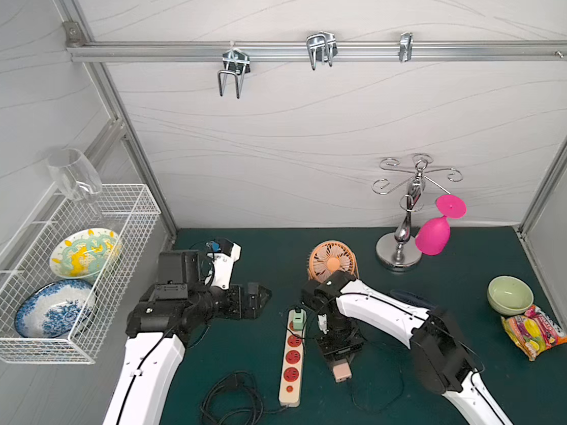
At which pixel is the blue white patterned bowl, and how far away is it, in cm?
(56, 308), 64.3 cm
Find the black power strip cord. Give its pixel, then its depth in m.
(244, 408), 0.840 m
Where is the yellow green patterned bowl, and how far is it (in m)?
(87, 254), 0.724 m
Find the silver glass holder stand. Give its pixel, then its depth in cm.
(398, 251), 116.2 cm
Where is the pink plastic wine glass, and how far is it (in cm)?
(433, 236), 99.9 cm
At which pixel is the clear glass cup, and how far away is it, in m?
(67, 166), 0.648 m
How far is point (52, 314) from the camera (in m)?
0.64
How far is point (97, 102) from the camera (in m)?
0.90
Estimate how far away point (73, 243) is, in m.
0.71
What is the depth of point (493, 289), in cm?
102.2
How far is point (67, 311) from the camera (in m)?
0.65
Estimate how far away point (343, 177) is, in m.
1.13
